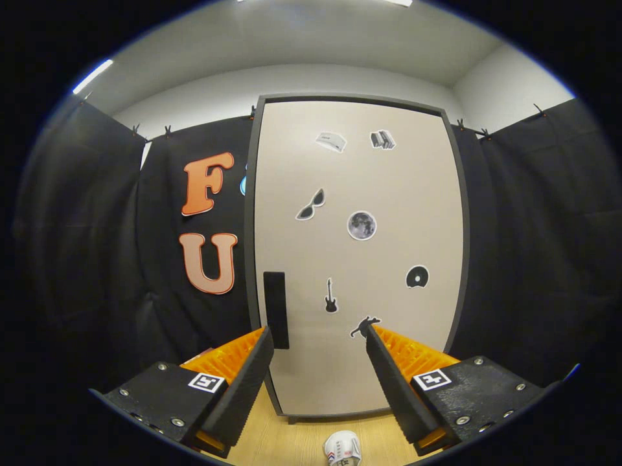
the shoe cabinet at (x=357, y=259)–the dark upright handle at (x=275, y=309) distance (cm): 15.0
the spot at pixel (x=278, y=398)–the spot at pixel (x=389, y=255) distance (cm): 39.6
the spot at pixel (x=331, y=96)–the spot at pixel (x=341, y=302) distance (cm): 41.4
